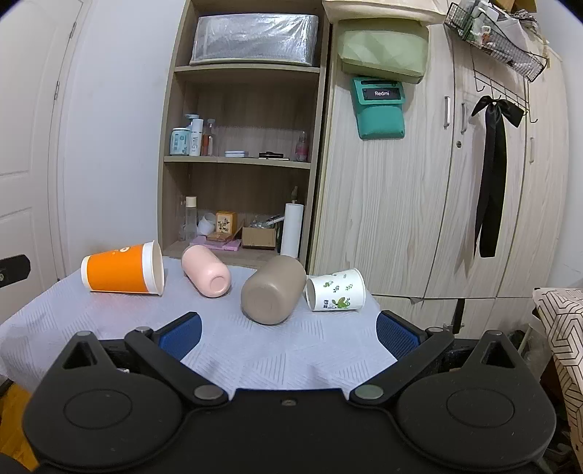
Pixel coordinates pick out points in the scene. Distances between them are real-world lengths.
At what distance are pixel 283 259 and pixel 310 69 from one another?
1.954 ft

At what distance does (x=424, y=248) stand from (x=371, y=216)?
0.661 feet

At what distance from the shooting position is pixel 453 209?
711mm

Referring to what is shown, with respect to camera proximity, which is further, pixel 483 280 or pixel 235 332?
pixel 483 280

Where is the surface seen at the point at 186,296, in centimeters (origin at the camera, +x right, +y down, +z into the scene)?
(-16.2, 7.1, 41.3)

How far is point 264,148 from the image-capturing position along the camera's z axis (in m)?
0.992

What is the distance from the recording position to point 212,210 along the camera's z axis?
3.460 ft

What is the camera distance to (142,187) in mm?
1127

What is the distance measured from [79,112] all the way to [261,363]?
5.030 feet

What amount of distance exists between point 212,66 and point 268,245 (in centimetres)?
62.0

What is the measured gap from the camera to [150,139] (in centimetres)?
106.0

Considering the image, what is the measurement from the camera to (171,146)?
2.458 feet

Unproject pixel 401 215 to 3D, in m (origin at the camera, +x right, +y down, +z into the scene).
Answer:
(0.325, -0.106, 0.723)

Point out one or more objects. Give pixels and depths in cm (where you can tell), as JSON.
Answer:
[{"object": "patterned cloth", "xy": [562, 328]}, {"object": "white leaf-print paper cup", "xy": [335, 295], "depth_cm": 40.1}, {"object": "taupe cup", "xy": [273, 289], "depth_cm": 34.6}, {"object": "pink cup", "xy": [205, 275], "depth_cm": 40.5}, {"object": "pale cloth", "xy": [291, 346], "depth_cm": 32.9}, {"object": "orange paper cup", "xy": [121, 269], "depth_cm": 35.6}]

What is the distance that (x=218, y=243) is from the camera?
2.985ft

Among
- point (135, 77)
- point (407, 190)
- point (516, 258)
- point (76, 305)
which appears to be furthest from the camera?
point (135, 77)

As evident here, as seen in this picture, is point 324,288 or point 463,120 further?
point 463,120

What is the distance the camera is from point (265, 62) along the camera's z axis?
0.650 metres
